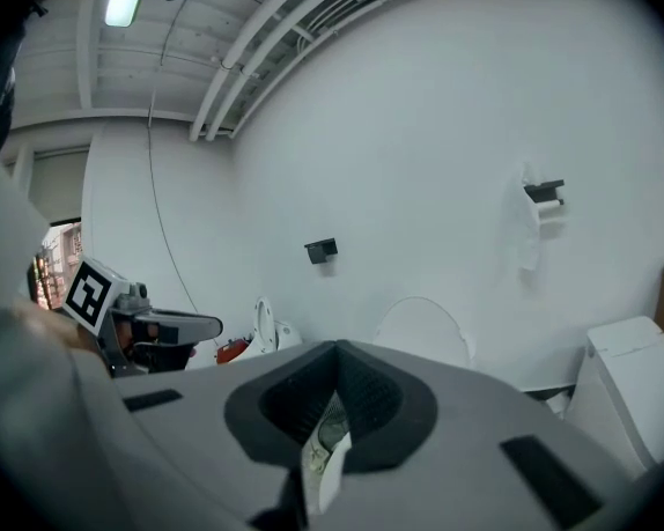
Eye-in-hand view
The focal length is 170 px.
Point to any lid, then give the depth in feet.
(423, 323), 1.8 ft
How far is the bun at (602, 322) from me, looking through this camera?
no bun in this image
